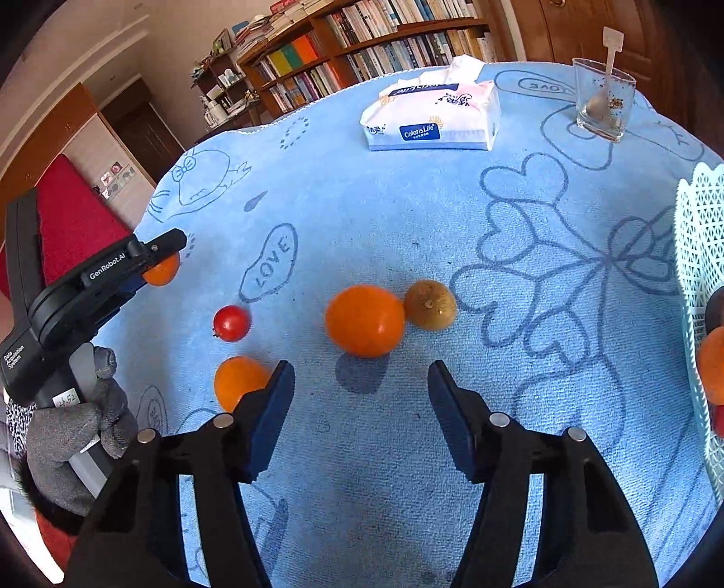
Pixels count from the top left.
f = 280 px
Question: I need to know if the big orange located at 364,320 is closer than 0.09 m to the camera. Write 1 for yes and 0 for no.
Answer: 0

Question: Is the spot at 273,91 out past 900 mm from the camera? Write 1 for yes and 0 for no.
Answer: 1

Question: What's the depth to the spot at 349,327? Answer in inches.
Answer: 5.2 in

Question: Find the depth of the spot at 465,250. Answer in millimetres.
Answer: 159 mm

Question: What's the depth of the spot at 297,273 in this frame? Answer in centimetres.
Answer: 20.7 cm

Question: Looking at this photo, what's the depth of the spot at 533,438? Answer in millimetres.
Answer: 66 mm

